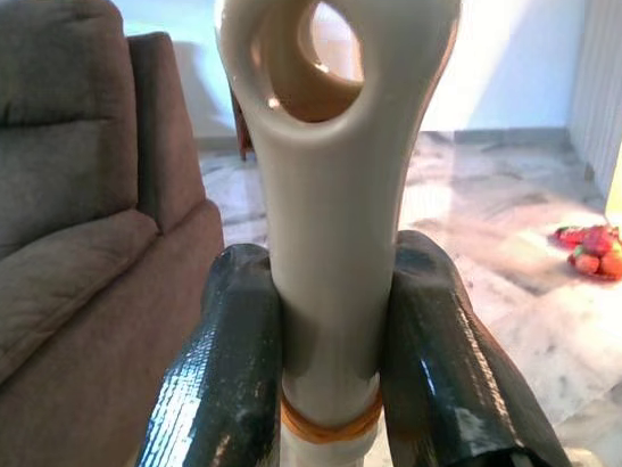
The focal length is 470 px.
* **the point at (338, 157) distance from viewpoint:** 6.2 centimeters
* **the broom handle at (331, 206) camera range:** 6.6 centimeters
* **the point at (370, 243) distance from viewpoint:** 7.1 centimeters
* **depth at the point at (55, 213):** 84.0 centimeters
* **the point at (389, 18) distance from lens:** 7.3 centimeters
